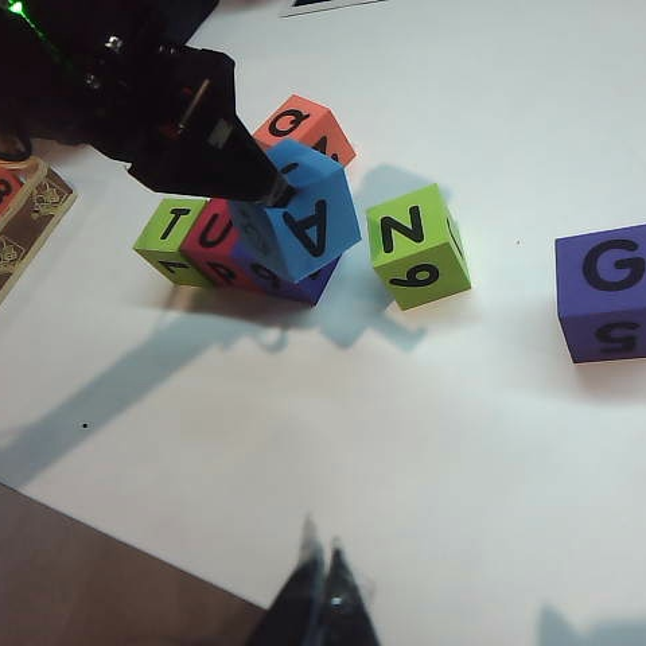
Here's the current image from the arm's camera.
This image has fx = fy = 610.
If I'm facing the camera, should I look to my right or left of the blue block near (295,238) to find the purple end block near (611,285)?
left

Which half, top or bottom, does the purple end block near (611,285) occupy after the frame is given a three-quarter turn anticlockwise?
bottom

